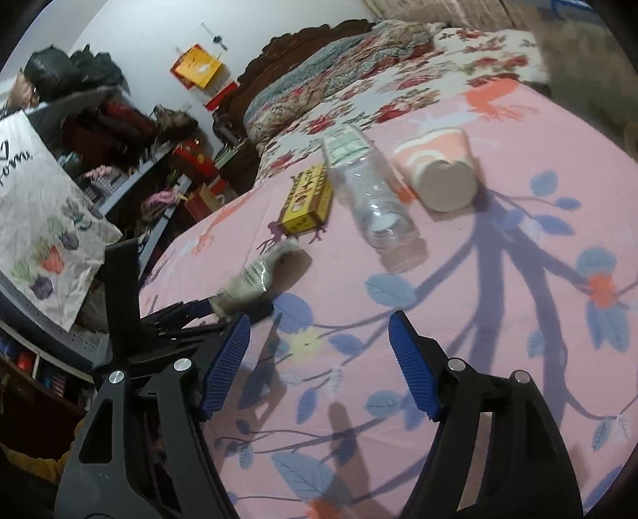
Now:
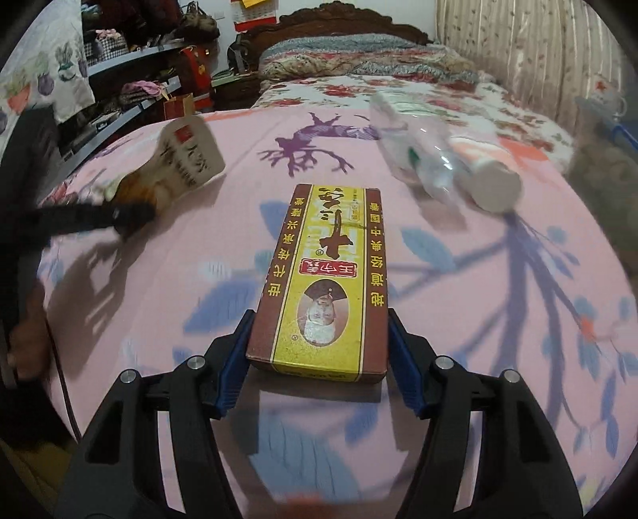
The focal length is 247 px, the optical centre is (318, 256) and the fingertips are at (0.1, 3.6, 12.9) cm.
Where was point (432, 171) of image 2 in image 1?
[364, 221]
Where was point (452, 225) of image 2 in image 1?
[411, 256]
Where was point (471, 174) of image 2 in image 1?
[414, 190]
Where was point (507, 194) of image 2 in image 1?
[463, 184]
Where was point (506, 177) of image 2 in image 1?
[450, 171]
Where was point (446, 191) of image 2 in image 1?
[389, 231]
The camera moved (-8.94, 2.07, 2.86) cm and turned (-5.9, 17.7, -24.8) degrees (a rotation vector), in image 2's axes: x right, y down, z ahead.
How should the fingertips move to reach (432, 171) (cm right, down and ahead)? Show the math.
Match in image 1: (364, 221)
Lens distortion: too large to triangulate
Estimated depth ~ 15.6 cm
Right of the camera ~ 8.1 cm
Down from the camera ~ -6.1 cm
Offset = (right, down, depth) - fingertips = (8.1, -6.1, 15.6) - (0.1, 3.6, 12.9) = (8.0, -9.7, 2.7) cm
Would the fingertips close on that exact spot? no
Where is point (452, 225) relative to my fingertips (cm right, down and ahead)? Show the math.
Match in image 1: (411, 256)
Lens distortion: too large to triangulate
Estimated depth ~ 17.3 cm
Right of the camera ~ 10.6 cm
Down from the camera ~ -2.5 cm
Offset = (right, down, depth) - fingertips = (10.6, -2.5, 17.3) - (0.1, 3.6, 12.9) = (10.5, -6.1, 4.4) cm
Would the fingertips close on that exact spot? no
